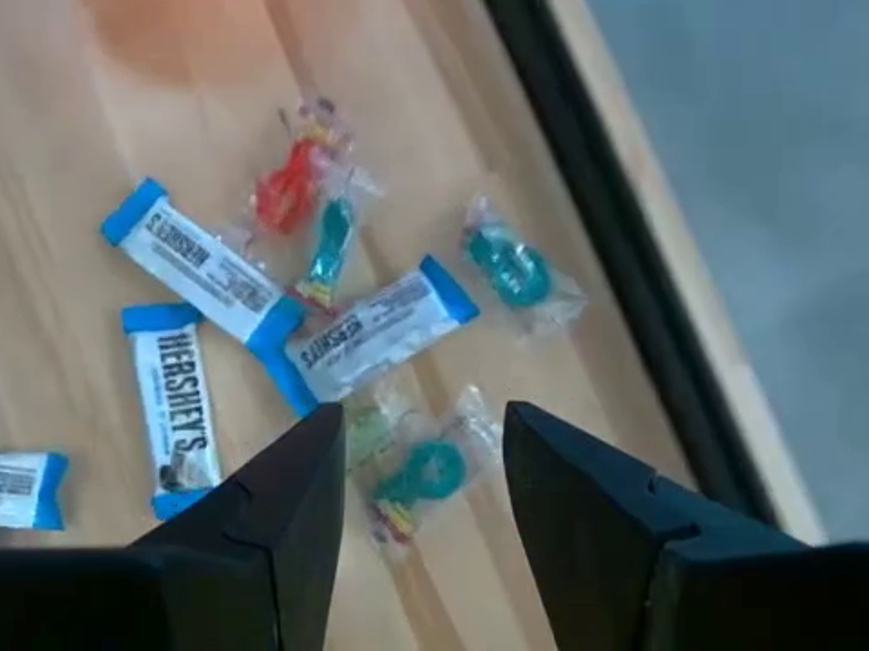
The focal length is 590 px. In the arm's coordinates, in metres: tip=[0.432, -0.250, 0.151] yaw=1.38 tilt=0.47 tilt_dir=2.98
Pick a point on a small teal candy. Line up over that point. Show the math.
Small teal candy: at (513, 264)
Spot straight below the gripper: (406, 405)
Error right in the picture ≈ 0.046 m
Error up in the picture ≈ 0.062 m
Picture right, in the arm's axes = (cos(yaw), sin(yaw)) = (cos(1.38), sin(1.38)) = (0.190, 0.982)
Picture up, in the arm's axes = (-sin(yaw), cos(yaw)) = (-0.982, 0.190)
Move = error right × picture right + error up × picture up = 0.046 × (0.190, 0.982) + 0.062 × (-0.982, 0.190) = (-0.052, 0.057) m
Target = tip + move = (0.432, -0.250) + (-0.052, 0.057) = (0.380, -0.193) m
Length of the move = √((-0.052)² + 0.057²) = 0.077 m
Already lined up (within 0.02 m)? 0.077 ≥ 0.02, so no
